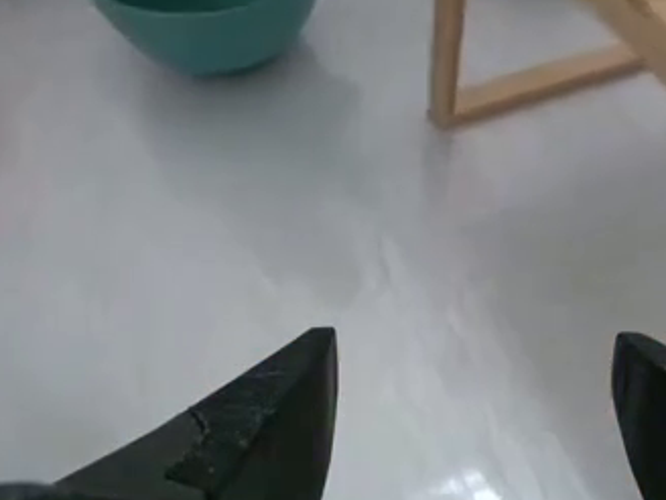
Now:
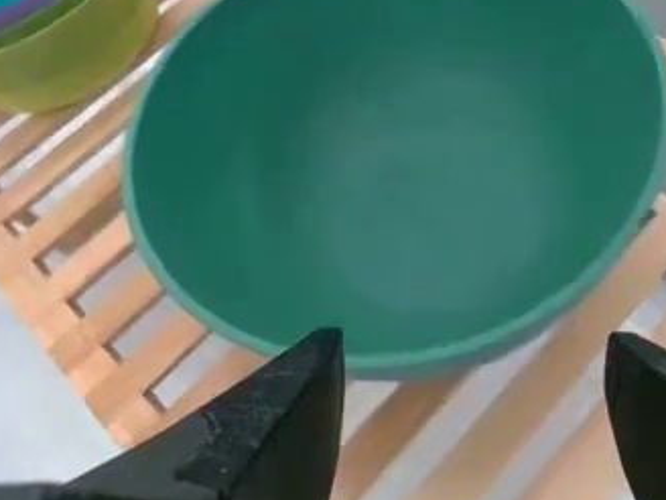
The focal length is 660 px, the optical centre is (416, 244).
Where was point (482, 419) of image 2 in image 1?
out of view
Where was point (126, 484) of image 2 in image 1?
on the gripper
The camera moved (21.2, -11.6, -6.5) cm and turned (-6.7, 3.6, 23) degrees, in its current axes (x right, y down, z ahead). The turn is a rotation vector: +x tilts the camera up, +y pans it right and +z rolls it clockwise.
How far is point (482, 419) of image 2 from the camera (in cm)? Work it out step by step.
Match in image 1: out of view, so can't triangulate
Depth ≈ 20.2 cm
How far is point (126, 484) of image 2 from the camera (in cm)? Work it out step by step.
Match in image 1: it moves with the camera, so can't triangulate
Depth ≈ 5.9 cm
